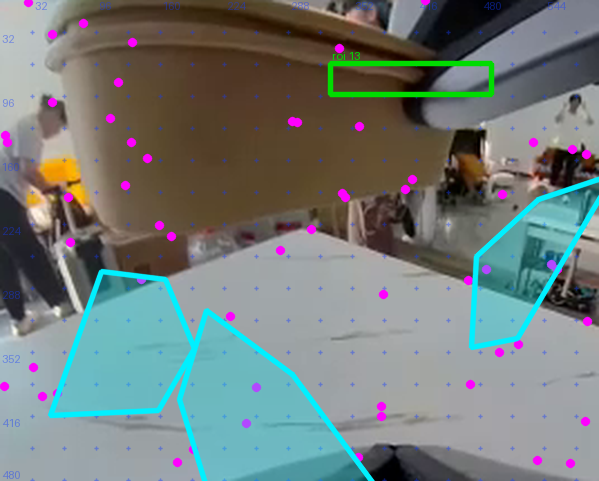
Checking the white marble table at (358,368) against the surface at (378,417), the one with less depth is the surface at (378,417).
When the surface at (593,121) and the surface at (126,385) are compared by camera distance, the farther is the surface at (593,121).
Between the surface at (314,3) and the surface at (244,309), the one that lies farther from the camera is the surface at (314,3).
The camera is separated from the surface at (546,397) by 22.7 cm.
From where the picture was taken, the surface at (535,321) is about 32.8 cm away.
